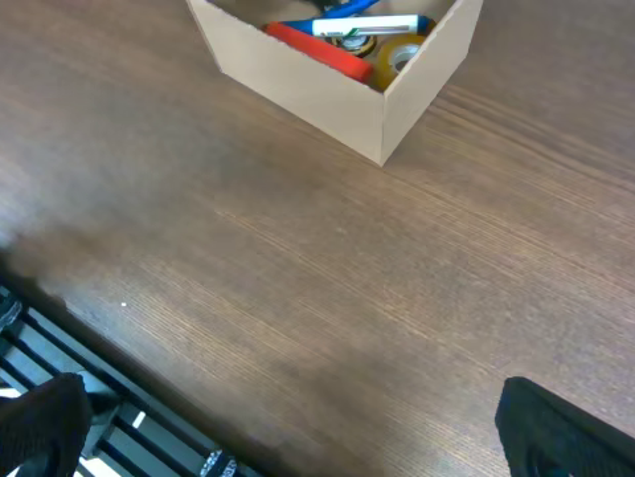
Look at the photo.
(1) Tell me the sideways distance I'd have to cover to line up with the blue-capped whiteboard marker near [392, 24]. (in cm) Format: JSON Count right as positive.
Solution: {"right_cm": 8.3}
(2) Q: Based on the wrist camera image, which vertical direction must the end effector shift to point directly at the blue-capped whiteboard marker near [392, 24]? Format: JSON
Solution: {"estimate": "up"}
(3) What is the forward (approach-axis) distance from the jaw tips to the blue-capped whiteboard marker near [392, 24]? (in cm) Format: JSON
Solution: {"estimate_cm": 34.9}
